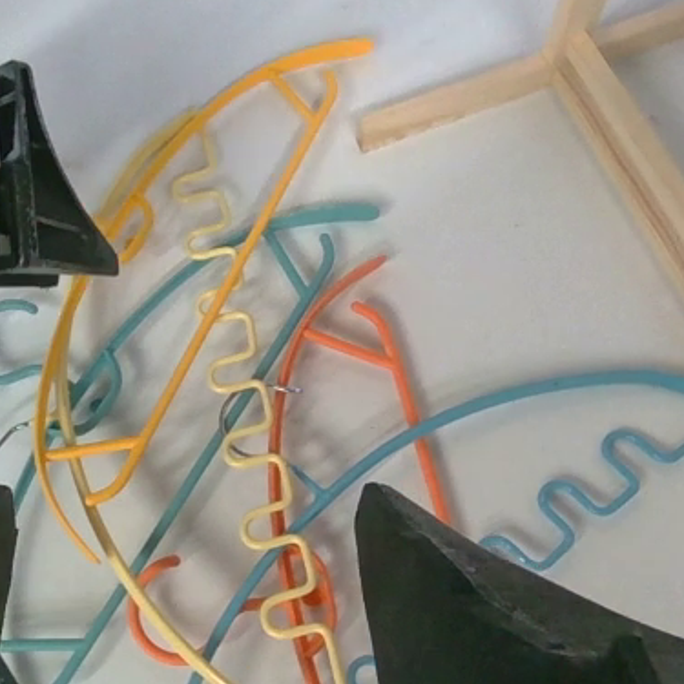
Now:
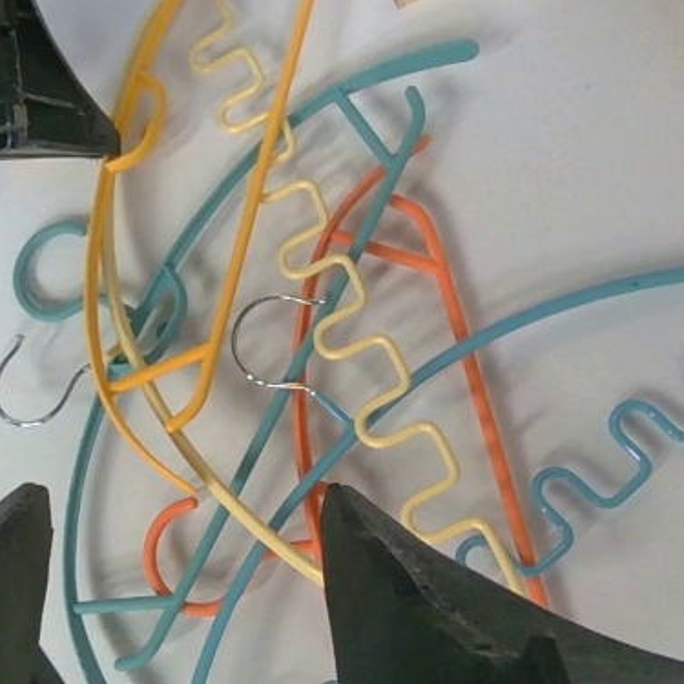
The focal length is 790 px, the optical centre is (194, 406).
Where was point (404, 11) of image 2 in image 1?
[366, 156]
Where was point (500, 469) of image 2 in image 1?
hidden
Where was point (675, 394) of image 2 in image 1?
[591, 477]
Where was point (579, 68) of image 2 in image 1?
[507, 210]
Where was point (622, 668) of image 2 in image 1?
on the gripper
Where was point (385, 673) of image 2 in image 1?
on the gripper
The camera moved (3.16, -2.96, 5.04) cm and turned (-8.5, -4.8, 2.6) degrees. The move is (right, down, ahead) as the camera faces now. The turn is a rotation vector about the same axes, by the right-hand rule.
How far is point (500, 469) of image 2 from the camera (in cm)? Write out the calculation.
In image 1: hidden, so can't triangulate
Depth by eye ≈ 37.6 cm
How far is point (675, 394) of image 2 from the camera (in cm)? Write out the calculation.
In image 1: (591, 477)
Lens distortion: small
With the camera's turn undone = (591, 477) rotated by (8.5, 4.8, -2.6) degrees = (678, 340)
Shift in y = 340 - 394 = -54 px
Pixels from centre = 340 - 406 = -66 px
Depth = (focal length * move down - pixels from centre * move ahead) / shift = (790 * (-2.96) - (-66) * 5.04) / (-54) = (-2338.4 - (-332.64)) / (-54) = -2005.76 / (-54) = 37.1 cm
